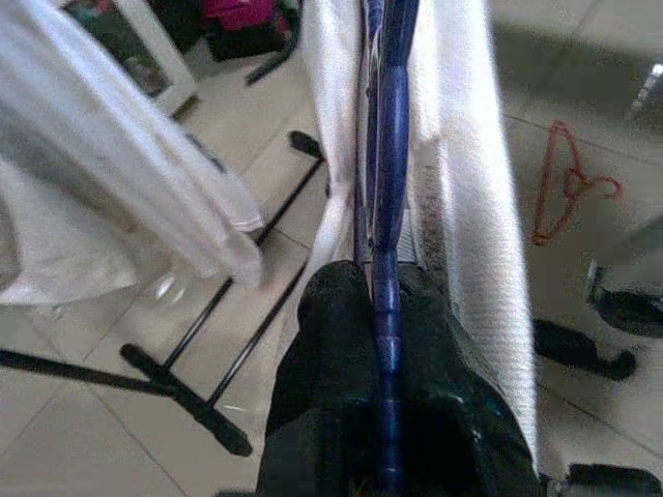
From where this photo was taken, how far away is point (36, 126)?
=> Roughly 370mm
Which is farther away in this picture, point (510, 289) or point (544, 122)?
=> Point (544, 122)
Quick one: depth of point (156, 335)?
=> Roughly 987mm
Compute the norm of the vector from point (542, 127) to point (544, 122).
=> Roughly 16mm
Less than 400mm from the camera: is that where point (528, 125) is? Write 1 for yes and 0 for no.
=> 0
Of point (542, 127) and point (359, 20), which sits deeper in the scene?
=> Point (542, 127)
Estimate how far point (510, 289) lies from point (359, 20) in the physical scene.
=> Roughly 102mm
